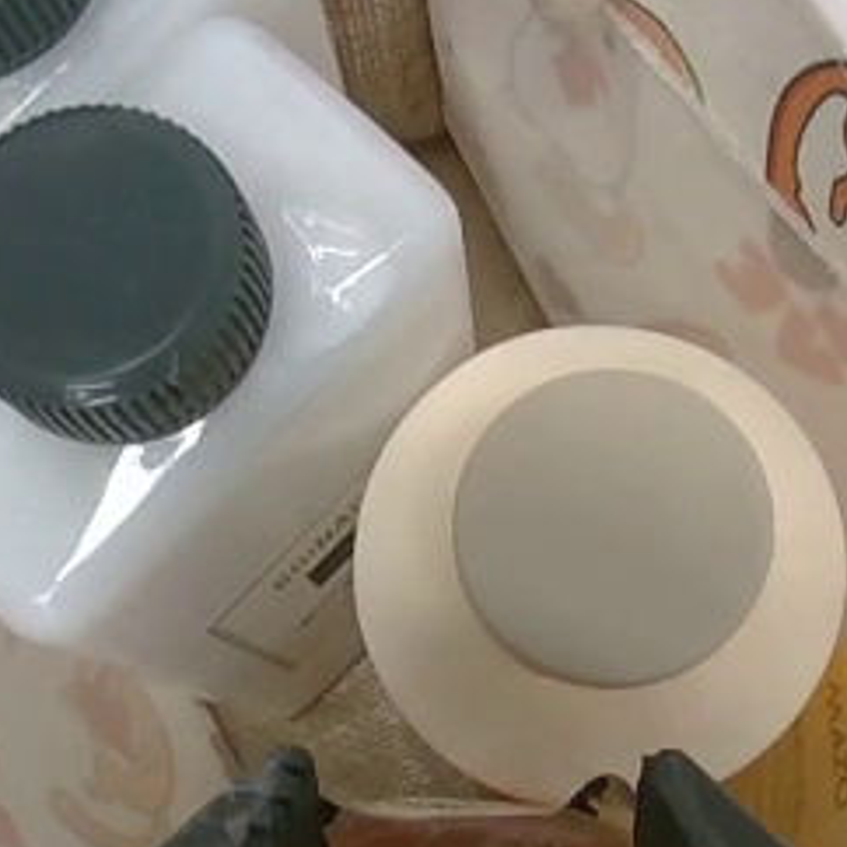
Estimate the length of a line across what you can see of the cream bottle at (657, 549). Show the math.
Physical span ≈ 6.6 cm
Endpoints: (360, 592), (838, 524)
Apparent span = √((838 - 360)² + (592 - 524)²) = 483 px
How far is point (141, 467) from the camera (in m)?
0.156
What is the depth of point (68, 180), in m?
0.145
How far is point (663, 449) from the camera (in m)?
0.166
